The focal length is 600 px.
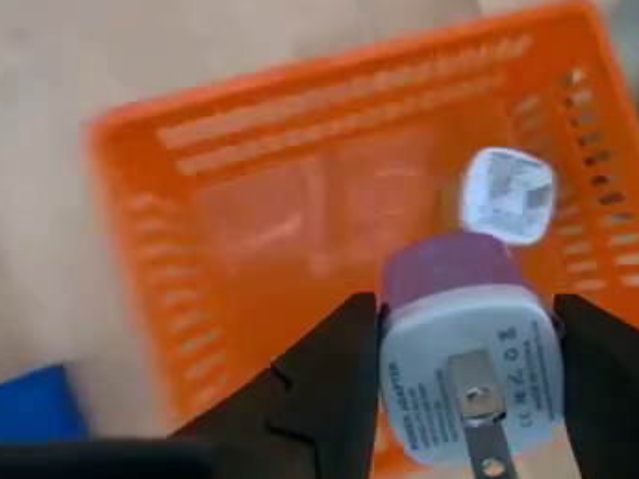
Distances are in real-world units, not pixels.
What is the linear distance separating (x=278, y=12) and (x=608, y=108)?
0.397 feet

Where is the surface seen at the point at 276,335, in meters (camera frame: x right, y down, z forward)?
(-0.013, 0.032, 0.208)

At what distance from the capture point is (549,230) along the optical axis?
21.3 centimetres

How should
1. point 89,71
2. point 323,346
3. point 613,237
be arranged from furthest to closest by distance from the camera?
1. point 89,71
2. point 613,237
3. point 323,346

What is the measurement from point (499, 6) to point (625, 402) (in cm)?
19.5

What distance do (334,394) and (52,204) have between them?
0.167 m

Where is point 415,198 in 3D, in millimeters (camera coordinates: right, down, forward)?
(35, -15, 215)

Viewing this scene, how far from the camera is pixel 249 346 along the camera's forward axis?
8.14 inches

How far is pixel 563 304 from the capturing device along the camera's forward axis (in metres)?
0.097

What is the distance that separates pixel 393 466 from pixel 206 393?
55 millimetres

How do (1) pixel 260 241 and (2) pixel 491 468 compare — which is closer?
(2) pixel 491 468

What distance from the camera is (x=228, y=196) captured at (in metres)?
0.210

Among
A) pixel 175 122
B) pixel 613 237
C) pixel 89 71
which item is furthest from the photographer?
pixel 89 71

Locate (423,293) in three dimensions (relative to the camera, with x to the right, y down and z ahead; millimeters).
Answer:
(17, 9, 95)

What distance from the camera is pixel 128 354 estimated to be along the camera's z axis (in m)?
0.206

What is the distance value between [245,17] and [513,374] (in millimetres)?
172

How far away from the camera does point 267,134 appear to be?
0.619ft

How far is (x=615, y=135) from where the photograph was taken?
174 millimetres

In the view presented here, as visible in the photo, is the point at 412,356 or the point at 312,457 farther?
the point at 412,356

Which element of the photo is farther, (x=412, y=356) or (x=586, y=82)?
(x=586, y=82)

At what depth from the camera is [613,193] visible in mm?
181

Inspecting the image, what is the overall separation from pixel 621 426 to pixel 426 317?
0.100ft

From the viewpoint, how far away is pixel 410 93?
194 millimetres
